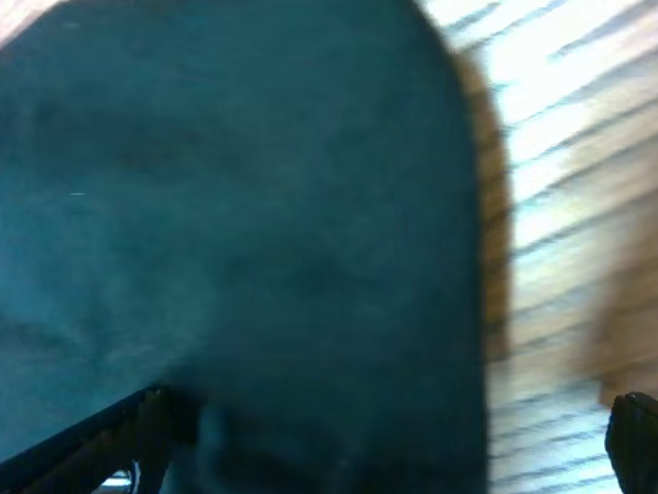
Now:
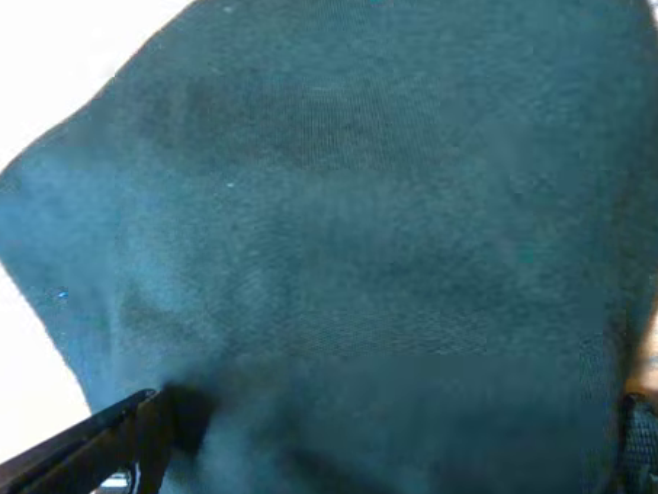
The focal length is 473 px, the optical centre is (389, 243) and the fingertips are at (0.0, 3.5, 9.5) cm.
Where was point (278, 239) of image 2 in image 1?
[130, 244]
